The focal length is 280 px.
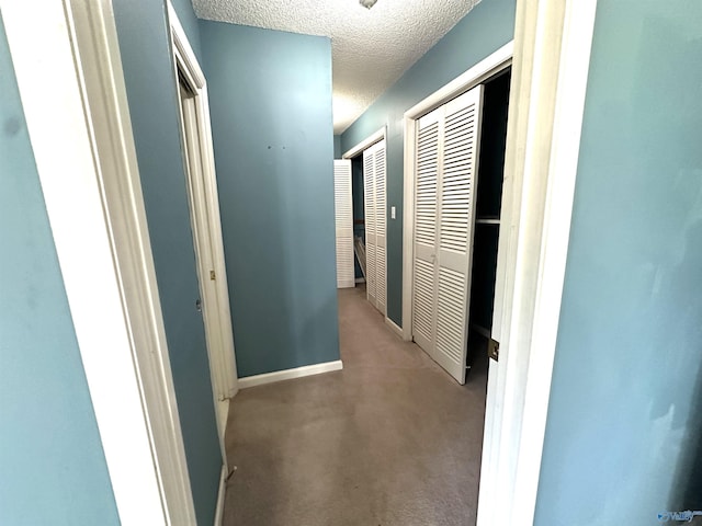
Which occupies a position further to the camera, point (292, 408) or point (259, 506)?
point (292, 408)

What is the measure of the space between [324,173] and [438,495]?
1983 millimetres

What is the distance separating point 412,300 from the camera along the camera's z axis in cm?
278

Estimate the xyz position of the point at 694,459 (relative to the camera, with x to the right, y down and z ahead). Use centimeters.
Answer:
(115, 66, 93)

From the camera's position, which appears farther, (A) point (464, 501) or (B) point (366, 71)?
(B) point (366, 71)

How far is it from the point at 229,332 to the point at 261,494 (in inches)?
39.2

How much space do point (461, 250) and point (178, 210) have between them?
1.76m

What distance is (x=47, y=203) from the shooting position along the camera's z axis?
42 centimetres

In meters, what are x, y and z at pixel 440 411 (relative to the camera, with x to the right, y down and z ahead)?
(0.59, 0.99, 1.86)

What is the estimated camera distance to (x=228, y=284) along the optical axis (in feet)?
6.59

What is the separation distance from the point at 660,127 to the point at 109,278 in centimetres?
119

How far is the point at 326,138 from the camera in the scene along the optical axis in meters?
2.00

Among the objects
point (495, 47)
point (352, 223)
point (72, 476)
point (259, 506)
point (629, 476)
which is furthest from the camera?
point (352, 223)

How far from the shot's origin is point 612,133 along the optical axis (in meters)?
0.63

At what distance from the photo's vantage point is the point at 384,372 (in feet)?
7.64

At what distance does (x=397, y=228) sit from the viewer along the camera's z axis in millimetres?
2891

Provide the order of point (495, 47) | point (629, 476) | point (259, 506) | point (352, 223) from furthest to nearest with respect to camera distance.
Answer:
point (352, 223) > point (495, 47) > point (259, 506) > point (629, 476)

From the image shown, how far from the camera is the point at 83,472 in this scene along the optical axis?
513 millimetres

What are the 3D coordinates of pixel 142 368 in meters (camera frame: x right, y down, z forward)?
(-0.38, 0.19, 0.51)

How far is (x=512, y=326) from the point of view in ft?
2.27

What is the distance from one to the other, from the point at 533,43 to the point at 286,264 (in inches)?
71.3

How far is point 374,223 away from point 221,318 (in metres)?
2.23
